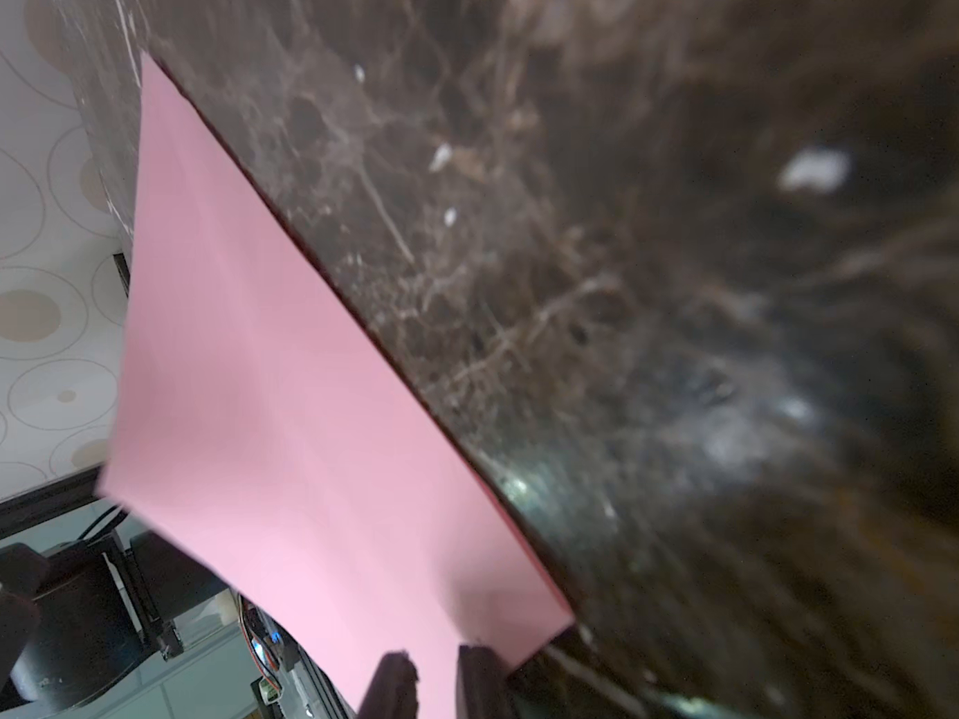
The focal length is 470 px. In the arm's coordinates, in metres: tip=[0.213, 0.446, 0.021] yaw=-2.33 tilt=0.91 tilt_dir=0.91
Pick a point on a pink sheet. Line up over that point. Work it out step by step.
Pink sheet: pixel (394, 519)
Going straight down, the gripper lands at: (459, 656)
Gap right in the image ~ -0.021 m
Gap up in the image ~ 0.020 m
Image right, in the arm's axes = (cos(yaw), sin(yaw)) = (cos(-2.33), sin(-2.33)) = (-0.688, -0.725)
Image up, in the arm's axes = (-sin(yaw), cos(yaw)) = (0.725, -0.688)
Move = gap right * image right + gap up * image up = -0.021 * (-0.688, -0.725) + 0.020 * (0.725, -0.688) = (0.029, 0.001) m
New position = tip + move = (0.213, 0.446) + (0.029, 0.001) = (0.242, 0.447) m
Distance to move = sqrt(0.029**2 + 0.001**2) = 0.029 m
Lined up before the move (within 0.02 m)? 0.029 >= 0.02, so no
